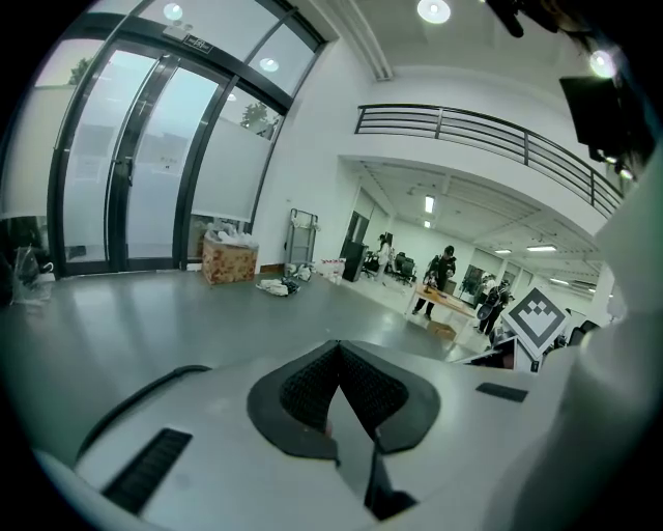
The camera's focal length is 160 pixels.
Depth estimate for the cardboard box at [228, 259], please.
about 1.61 metres
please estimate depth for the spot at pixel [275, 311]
about 1.52 metres
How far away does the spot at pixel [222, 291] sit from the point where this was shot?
about 1.49 metres
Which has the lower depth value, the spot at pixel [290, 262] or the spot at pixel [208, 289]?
the spot at pixel [208, 289]
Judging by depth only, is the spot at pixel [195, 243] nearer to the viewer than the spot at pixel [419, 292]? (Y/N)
Y
